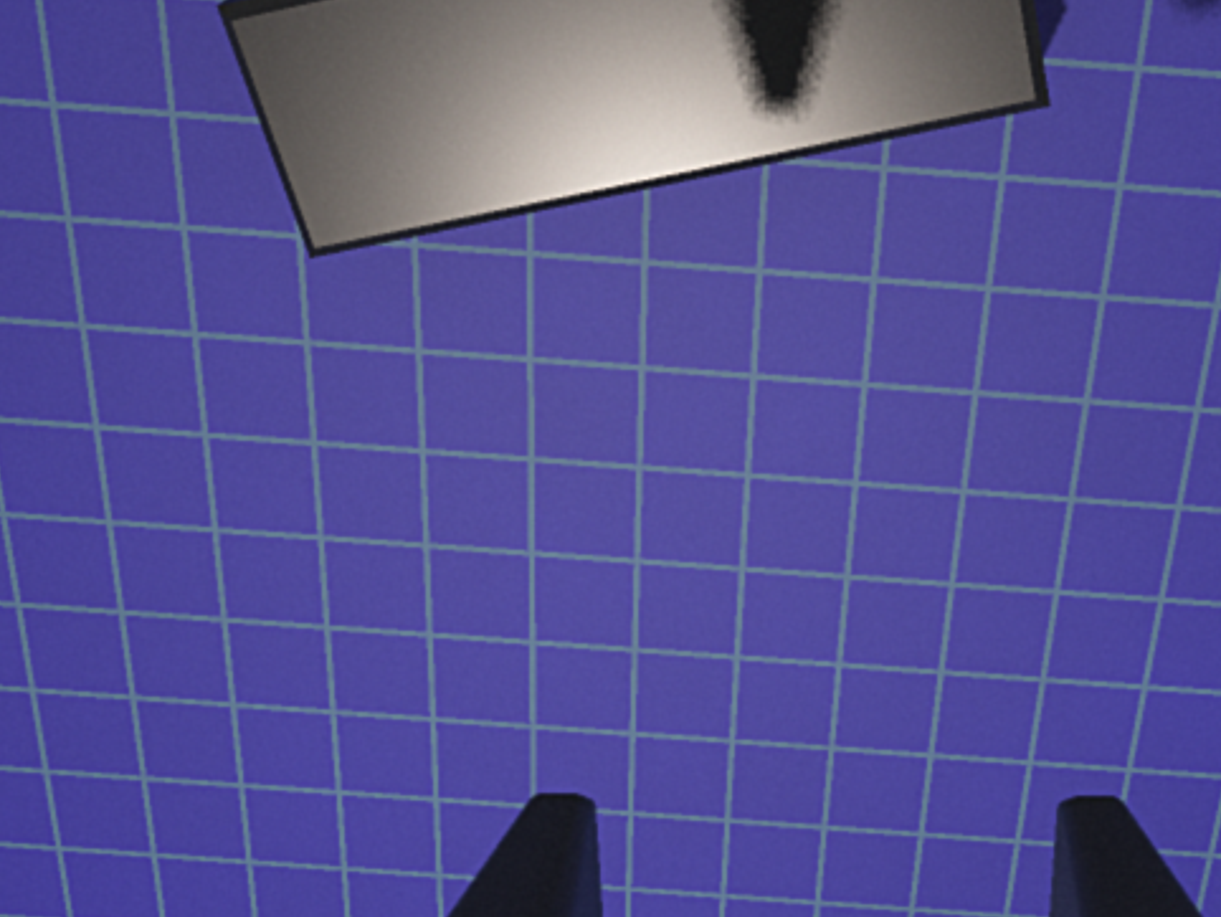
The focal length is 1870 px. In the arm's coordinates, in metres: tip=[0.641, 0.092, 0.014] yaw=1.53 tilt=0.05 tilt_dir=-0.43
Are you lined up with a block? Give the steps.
Block: pixel (606, 74)
Spot straight below the gripper: (844, 308)
Offset right in the image ~ -0.022 m
Offset up in the image ~ 0.030 m
Image right, in the arm's axes = (cos(yaw), sin(yaw)) = (cos(1.53), sin(1.53)) = (0.041, 0.999)
Image up, in the arm's axes = (-sin(yaw), cos(yaw)) = (-0.999, 0.041)
Move = offset right * image right + offset up * image up = -0.022 * (0.041, 0.999) + 0.030 * (-0.999, 0.041) = (-0.031, -0.021) m
Goal = tip + move = (0.641, 0.092) + (-0.031, -0.021) = (0.610, 0.071) m
Length of the move = sqrt((-0.031)**2 + (-0.021)**2) = 0.037 m
Lined up (within 0.02 m)? 0.037 >= 0.02, so no
